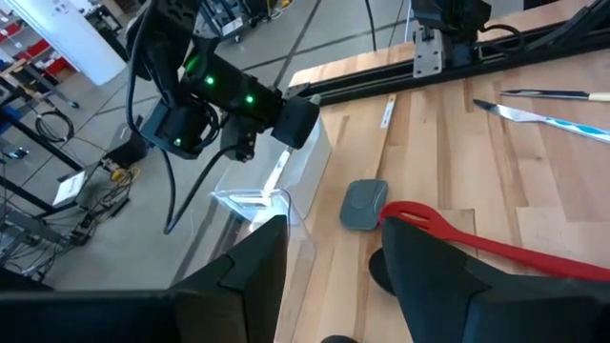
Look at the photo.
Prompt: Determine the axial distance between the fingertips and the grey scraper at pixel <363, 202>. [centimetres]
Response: ~31.0 centimetres

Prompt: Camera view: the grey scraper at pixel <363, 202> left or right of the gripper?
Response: Right

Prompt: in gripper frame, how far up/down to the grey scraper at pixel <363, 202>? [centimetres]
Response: Down by 13.6 centimetres

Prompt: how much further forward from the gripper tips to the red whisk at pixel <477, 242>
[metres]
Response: ~0.200 metres

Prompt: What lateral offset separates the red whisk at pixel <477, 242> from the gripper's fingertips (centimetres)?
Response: Right by 17.9 centimetres

